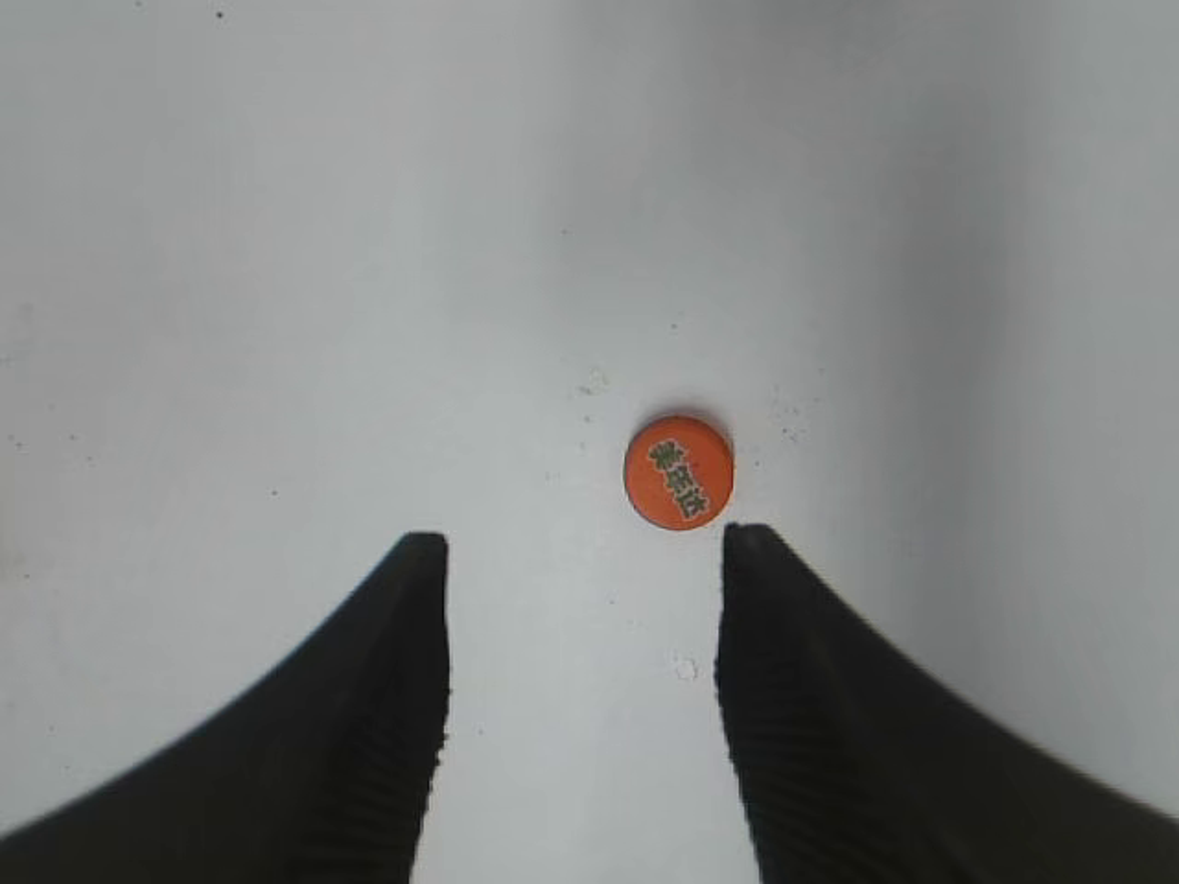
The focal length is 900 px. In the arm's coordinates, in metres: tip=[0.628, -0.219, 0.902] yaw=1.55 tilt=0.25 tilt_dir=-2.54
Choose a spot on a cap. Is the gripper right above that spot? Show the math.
Cap: at (680, 472)
Going straight down, the gripper lands at: (646, 409)
Offset right in the image ≈ 0.009 m
Offset up in the image ≈ -0.015 m
Image right, in the arm's axes = (cos(yaw), sin(yaw)) = (cos(1.55), sin(1.55)) = (0.021, 1.000)
Image up, in the arm's axes = (-sin(yaw), cos(yaw)) = (-1.000, 0.021)
Move = offset right * image right + offset up * image up = 0.009 * (0.021, 1.000) + (-0.015) * (-1.000, 0.021) = (0.015, 0.009) m
Goal = tip + move = (0.628, -0.219) + (0.015, 0.009) = (0.643, -0.210) m
Distance to move = sqrt(0.015^2 + 0.009^2) = 0.017 m
Lined up (within 0.02 m)? 0.017 < 0.02, so yes
